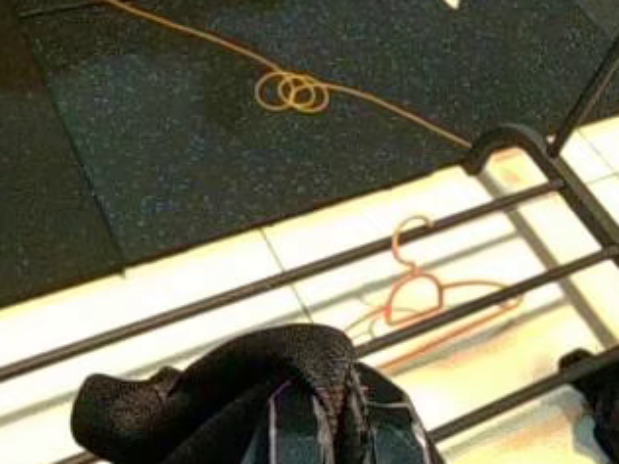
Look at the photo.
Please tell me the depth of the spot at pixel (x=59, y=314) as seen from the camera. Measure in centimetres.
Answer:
87.0 centimetres from the camera.
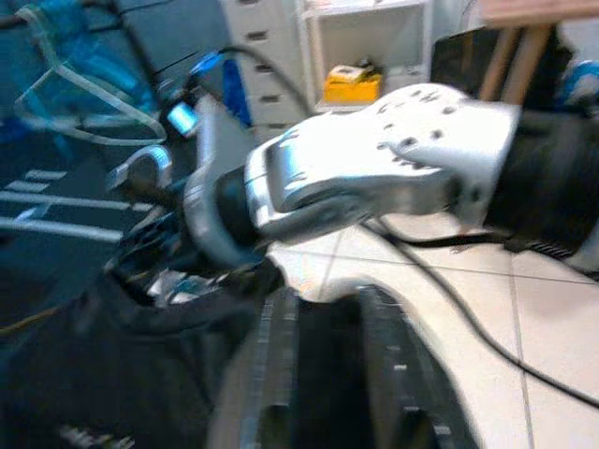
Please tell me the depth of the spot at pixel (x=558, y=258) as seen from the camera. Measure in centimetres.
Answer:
17.7 centimetres from the camera.
